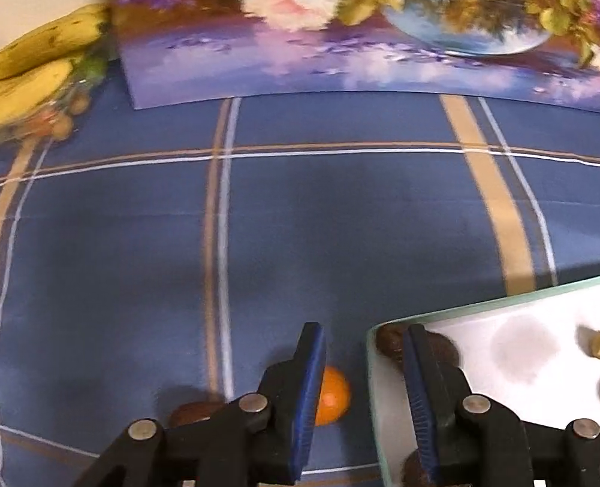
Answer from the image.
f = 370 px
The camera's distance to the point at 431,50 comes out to 276 mm.
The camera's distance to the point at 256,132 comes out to 290 mm.
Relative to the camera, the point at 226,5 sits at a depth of 242 mm.
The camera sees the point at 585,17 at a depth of 224 mm.
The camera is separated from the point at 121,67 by 346 mm.
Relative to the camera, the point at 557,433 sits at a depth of 57 mm.
